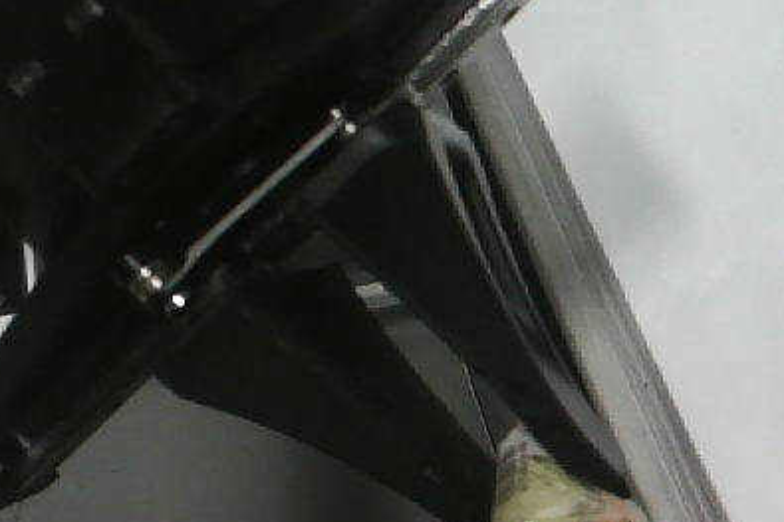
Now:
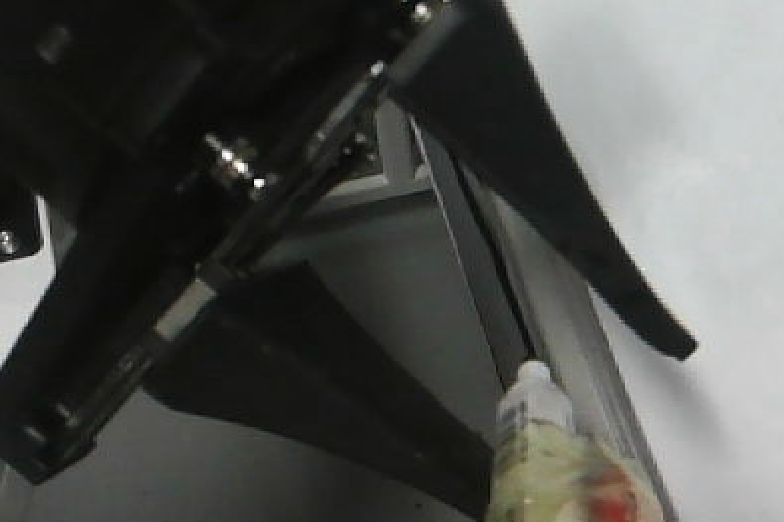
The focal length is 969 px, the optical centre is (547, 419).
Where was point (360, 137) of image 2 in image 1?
moved
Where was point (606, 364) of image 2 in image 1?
[665, 405]
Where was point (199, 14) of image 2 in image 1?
moved
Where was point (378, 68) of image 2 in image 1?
moved
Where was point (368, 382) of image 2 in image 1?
moved
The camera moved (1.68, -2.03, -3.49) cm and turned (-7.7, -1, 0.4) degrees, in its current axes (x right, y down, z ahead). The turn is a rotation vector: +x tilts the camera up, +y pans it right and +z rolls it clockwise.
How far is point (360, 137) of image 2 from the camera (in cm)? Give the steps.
Same point in image 1: it moved, so can't triangulate
Depth by eye ≈ 16.5 cm
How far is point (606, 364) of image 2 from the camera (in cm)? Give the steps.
Same point in image 1: (665, 405)
Lens distortion: small
Corrected for the turn = (665, 405) rotated by (7.7, 1, -0.4) degrees = (683, 273)
Shift in y = 273 − 364 = -91 px
Pixels from centre = 273 − 419 = -146 px
Depth = (focal length × move down − pixels from centre × move ahead) ÷ shift = (969 × (-2.03) − (-146) × (-3.49)) ÷ (-91) = (-1967.07 − 509.54) ÷ (-91) = -2476.61 ÷ (-91) = 27.2 cm
